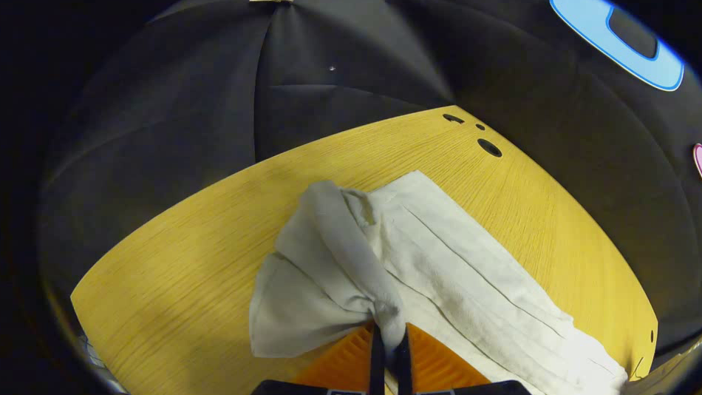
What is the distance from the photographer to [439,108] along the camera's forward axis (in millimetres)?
441

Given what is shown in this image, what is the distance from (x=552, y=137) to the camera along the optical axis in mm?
339

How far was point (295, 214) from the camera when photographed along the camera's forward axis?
6.20 inches

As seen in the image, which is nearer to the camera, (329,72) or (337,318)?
(337,318)

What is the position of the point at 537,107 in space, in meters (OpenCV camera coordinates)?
(0.354, -0.224, 0.331)

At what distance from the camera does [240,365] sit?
0.085 meters

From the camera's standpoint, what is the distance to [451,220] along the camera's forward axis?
0.184 meters

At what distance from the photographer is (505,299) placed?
135 millimetres

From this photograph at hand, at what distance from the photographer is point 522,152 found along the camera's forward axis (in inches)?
16.14

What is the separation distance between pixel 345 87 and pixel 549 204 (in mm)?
515

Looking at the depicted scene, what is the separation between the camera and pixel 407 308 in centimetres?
12.6

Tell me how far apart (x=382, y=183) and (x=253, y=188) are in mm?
111

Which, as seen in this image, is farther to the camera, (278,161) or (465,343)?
(278,161)

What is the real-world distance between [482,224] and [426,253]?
9.4 centimetres

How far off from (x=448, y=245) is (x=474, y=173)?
0.160m

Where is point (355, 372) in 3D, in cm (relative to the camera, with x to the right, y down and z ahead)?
(-0.2, 7.6, 6.8)

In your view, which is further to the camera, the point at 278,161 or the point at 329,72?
the point at 329,72

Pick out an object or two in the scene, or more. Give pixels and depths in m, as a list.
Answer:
- trousers [450,281]: 0.139 m
